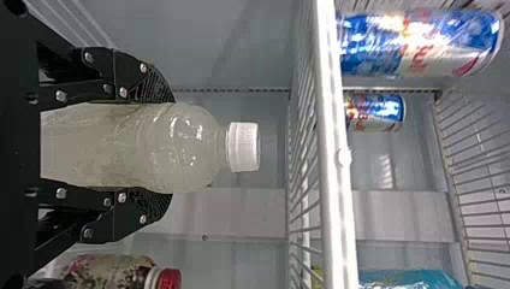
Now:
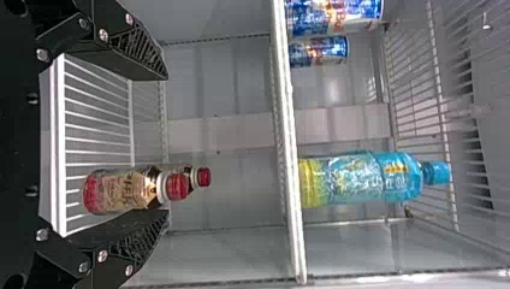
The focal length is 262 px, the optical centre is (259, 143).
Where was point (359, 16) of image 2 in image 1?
[458, 45]
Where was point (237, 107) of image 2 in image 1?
[239, 178]
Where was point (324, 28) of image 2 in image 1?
[393, 62]
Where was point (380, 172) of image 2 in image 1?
out of view
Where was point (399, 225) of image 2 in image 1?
out of view
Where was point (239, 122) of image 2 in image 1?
[239, 198]
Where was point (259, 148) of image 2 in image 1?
[262, 239]
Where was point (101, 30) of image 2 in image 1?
moved
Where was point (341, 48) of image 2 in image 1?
[394, 109]
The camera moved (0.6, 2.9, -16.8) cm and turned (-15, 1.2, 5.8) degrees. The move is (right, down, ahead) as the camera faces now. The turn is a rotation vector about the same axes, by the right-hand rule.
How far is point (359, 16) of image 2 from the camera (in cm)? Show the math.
In image 1: (458, 45)
Lens distortion: small
Without the rotation = (458, 45) rotated by (15, -1.2, -5.8) degrees = (464, -65)
Shift in x = 464 − 359 = 105 px
Pixels from centre = 464 − 259 = 205 px
Depth = (focal length × move right − pixels from centre × move ahead) ÷ shift = (262 × 0.6 − 205 × (-16.8)) ÷ 105 = (157.2 − (-3444)) ÷ 105 = 3601.2 ÷ 105 = 34.3 cm
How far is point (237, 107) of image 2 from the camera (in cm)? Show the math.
In image 1: (239, 178)
Lens distortion: small
Without the rotation = (239, 178) rotated by (15, -1.2, -5.8) degrees = (234, 111)
Shift in y = 111 − 107 = 4 px, too small to triangulate
Depth ≈ 67.3 cm
